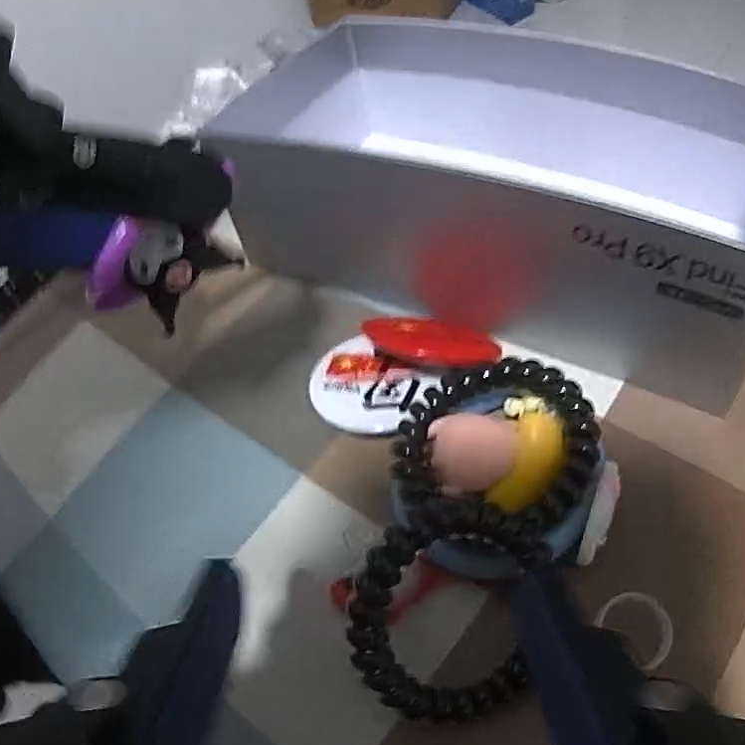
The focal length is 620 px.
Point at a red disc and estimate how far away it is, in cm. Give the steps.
Location: (425, 341)
Opposite edges: (368, 338), (499, 347)
Size in pixels = √((499 - 368)² + (347 - 338)²) = 131 px
True size ≈ 3.8 cm
Depth = focal length · true size / size in pixels = 620 · 3.8 / 131 = 18.0 cm
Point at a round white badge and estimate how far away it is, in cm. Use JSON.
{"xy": [358, 391], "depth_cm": 18.0}
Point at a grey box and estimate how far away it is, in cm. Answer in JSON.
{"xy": [596, 207], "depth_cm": 13.3}
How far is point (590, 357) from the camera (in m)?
0.177
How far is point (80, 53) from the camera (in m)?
0.773
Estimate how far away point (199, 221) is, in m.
0.125
